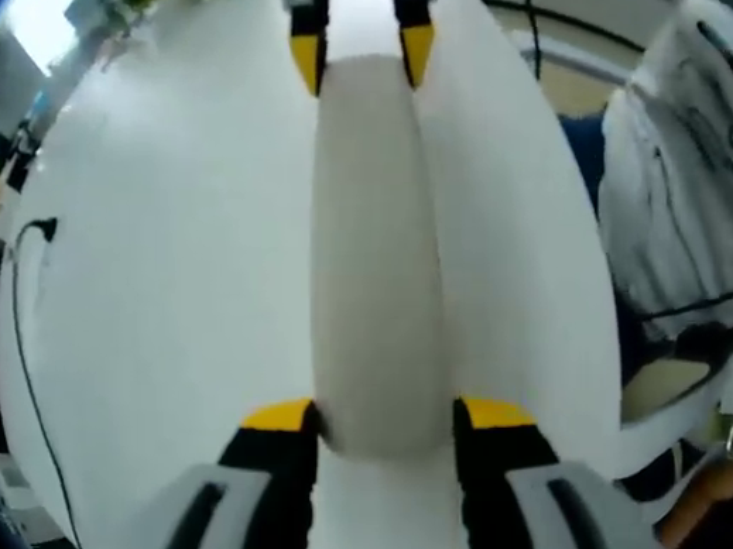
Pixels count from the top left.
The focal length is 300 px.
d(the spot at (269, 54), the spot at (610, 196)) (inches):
14.6
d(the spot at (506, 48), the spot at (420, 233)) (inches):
9.5
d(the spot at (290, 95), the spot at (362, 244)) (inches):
6.8
